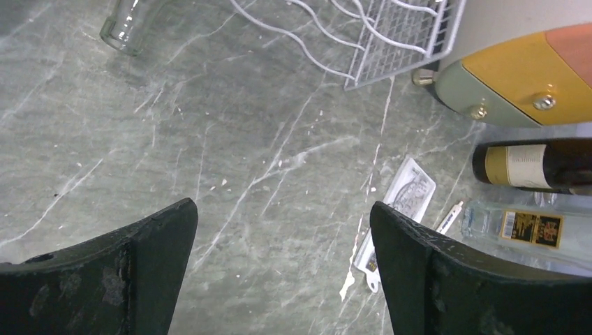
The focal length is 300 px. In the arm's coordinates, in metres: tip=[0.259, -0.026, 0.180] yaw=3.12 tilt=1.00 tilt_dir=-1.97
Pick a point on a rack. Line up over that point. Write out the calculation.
Rack: at (408, 29)
Where the gripper would land: (202, 188)
Offset right in the image ≈ 0.186 m
Offset up in the image ≈ 0.167 m
Image right, in the arm's axes = (cos(yaw), sin(yaw)) = (cos(3.12), sin(3.12)) = (-1.000, 0.022)
Image up, in the arm's axes = (-sin(yaw), cos(yaw)) = (-0.022, -1.000)
Move = offset right · image right + offset up · image up = 0.186 · (-1.000, 0.022) + 0.167 · (-0.022, -1.000) = (-0.190, -0.163) m
Goal = tip + move = (0.259, -0.026) + (-0.190, -0.163) = (0.069, -0.189) m
Distance to move = √((-0.190)² + (-0.163)²) = 0.250 m
Lined up before the move (within 0.02 m)? 0.250 ≥ 0.02, so no
